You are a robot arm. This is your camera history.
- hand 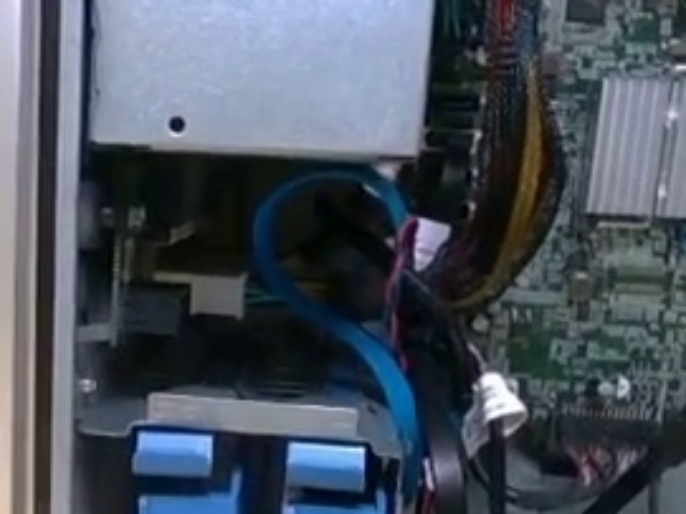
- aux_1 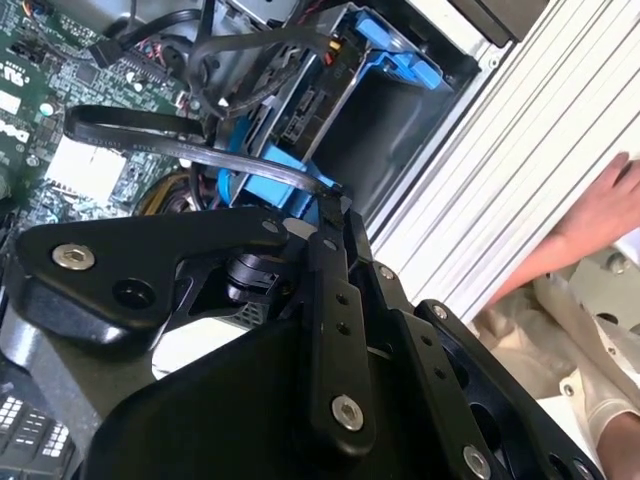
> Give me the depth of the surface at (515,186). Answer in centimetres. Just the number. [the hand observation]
26.4
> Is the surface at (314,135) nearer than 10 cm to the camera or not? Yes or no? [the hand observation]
no
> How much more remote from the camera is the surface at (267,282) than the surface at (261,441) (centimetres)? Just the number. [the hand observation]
5.2
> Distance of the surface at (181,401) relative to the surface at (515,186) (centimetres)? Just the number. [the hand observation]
10.7
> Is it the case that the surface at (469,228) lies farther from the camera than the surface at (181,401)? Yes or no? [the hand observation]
yes
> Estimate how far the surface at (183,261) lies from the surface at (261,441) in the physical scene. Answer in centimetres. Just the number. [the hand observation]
6.4
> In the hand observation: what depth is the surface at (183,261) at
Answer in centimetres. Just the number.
25.9
